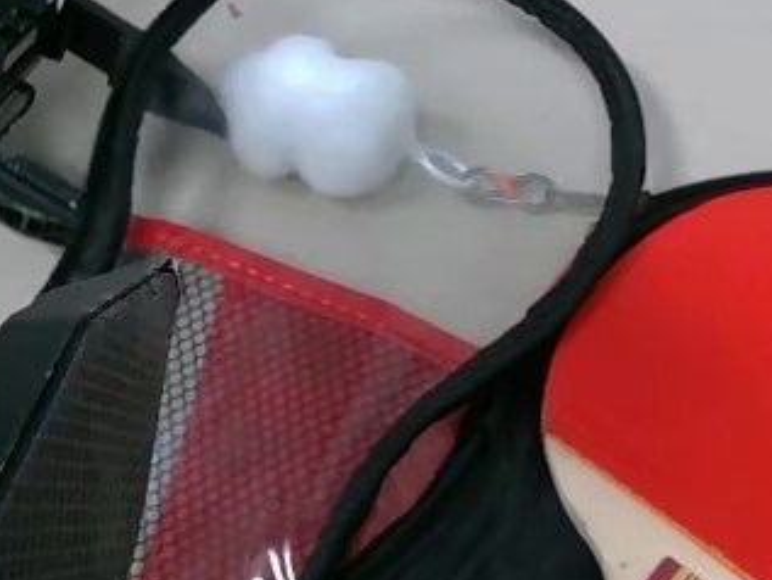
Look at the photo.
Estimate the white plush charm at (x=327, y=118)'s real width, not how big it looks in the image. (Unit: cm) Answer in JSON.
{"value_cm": 4.4}
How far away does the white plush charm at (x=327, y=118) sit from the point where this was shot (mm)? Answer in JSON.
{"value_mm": 320}
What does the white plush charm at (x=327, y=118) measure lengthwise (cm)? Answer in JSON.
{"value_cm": 7.0}
